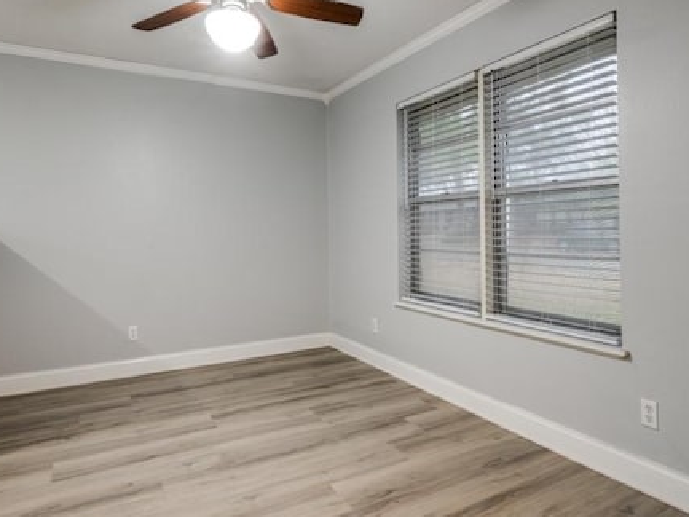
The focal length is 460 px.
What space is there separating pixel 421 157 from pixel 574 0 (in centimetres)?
135

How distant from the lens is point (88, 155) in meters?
3.39

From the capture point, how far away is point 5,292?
3.18 m

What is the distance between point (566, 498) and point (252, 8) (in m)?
2.98

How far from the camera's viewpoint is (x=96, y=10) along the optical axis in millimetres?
2640

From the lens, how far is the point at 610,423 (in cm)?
214

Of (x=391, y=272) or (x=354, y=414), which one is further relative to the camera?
(x=391, y=272)

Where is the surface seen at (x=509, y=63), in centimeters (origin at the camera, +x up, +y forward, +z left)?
(109, 254, -92)

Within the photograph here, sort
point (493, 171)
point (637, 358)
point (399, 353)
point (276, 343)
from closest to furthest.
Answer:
point (637, 358) < point (493, 171) < point (399, 353) < point (276, 343)

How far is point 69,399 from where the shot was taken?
3118mm

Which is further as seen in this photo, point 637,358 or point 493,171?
point 493,171

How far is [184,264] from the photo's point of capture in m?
3.77

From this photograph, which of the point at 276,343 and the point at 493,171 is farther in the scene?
the point at 276,343

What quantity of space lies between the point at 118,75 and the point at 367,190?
7.02 feet

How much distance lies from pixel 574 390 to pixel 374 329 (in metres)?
1.77

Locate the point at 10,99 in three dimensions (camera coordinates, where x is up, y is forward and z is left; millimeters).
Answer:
(1117, 3134, 2343)

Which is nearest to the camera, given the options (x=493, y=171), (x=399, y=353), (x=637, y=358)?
(x=637, y=358)

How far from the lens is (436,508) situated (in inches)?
74.9

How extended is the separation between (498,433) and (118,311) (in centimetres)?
280

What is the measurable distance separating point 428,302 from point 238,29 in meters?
2.14

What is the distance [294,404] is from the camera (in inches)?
118

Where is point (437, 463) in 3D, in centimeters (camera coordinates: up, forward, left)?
(-97, 226, -44)

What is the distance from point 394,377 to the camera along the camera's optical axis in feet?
11.6
